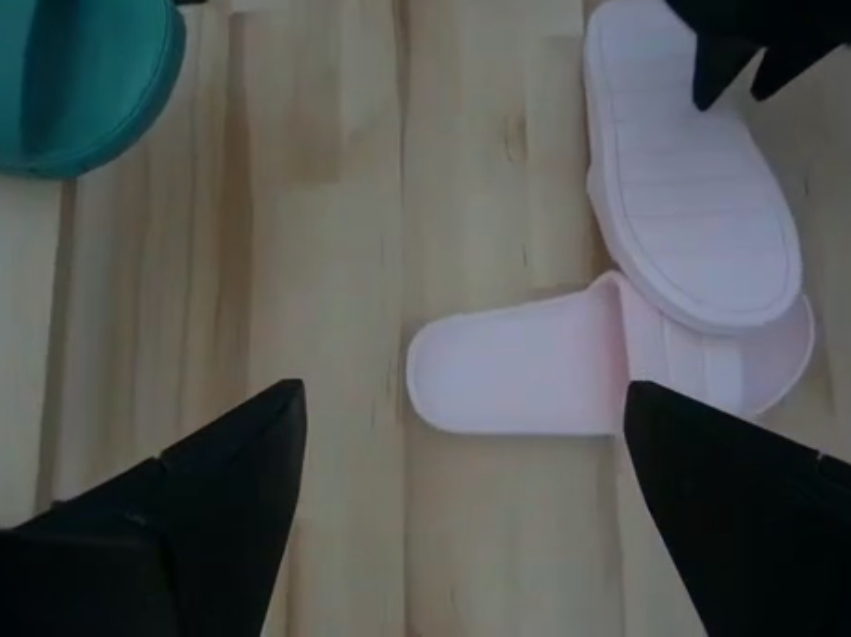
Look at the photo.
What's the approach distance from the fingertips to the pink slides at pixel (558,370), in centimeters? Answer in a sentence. For the fingertips to be even with the pink slides at pixel (558,370), the arm must advance 24.9 cm.
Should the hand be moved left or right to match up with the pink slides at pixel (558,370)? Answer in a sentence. Horizontally, the pink slides at pixel (558,370) is offset from the gripper to the right.
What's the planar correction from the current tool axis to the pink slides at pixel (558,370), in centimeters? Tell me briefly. Shift 8.2 cm to the right and 11.2 cm down.
